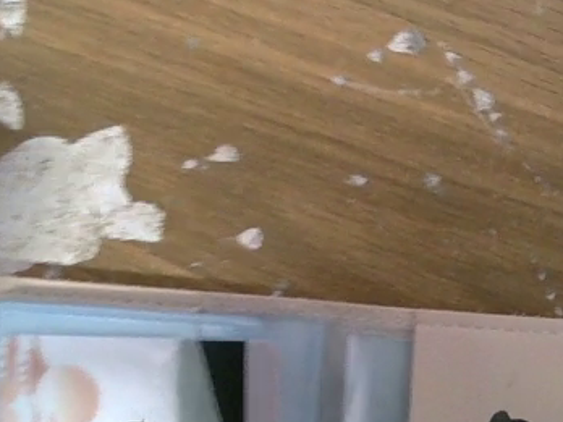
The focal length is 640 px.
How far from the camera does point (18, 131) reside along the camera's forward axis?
0.444 feet

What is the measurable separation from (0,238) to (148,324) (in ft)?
0.117

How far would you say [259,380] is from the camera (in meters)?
0.124

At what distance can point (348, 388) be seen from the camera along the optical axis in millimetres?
125

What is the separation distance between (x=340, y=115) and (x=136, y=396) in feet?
0.230

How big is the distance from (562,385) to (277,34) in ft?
0.301

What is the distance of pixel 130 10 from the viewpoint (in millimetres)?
135

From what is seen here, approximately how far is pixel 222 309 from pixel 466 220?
0.053m

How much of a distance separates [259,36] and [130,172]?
39 mm

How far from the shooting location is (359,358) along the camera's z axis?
0.412ft

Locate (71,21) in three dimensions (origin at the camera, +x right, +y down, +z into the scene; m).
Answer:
(-0.043, -0.039, 0.136)

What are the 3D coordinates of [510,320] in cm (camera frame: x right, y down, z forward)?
(4.6, 2.2, 12.4)

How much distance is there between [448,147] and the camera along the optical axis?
0.128 meters

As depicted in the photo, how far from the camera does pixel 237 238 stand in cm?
13.1

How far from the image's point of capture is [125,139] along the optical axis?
0.438 ft

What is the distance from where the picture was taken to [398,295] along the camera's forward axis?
0.127 m

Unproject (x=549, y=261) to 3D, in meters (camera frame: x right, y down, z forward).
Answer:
(0.055, 0.010, 0.125)

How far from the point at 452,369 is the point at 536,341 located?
0.018 m
